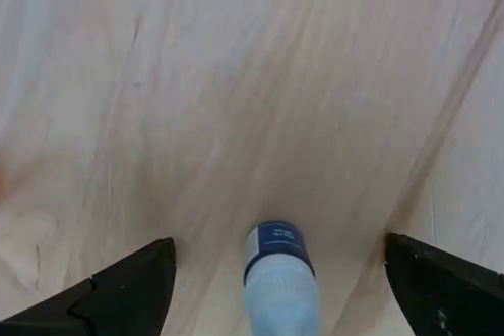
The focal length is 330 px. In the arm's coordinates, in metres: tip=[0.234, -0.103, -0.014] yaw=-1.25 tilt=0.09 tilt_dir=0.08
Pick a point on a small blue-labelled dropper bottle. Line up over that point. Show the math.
Small blue-labelled dropper bottle: at (277, 286)
Spot straight below the gripper: (278, 243)
Gap right in the image ~ -0.003 m
Gap up in the image ~ 0.002 m
Image right, in the arm's axes = (cos(yaw), sin(yaw)) = (cos(-1.25), sin(-1.25)) = (0.315, -0.949)
Image up, in the arm's axes = (-sin(yaw), cos(yaw)) = (0.949, 0.315)
Move = gap right * image right + gap up * image up = -0.003 * (0.315, -0.949) + 0.002 * (0.949, 0.315) = (0.001, 0.003) m
New position = tip + move = (0.234, -0.103) + (0.001, 0.003) = (0.235, -0.100) m
Length of the move = sqrt(0.001**2 + 0.003**2) = 0.003 m
Lined up already (within 0.02 m)? 0.003 < 0.02, so yes
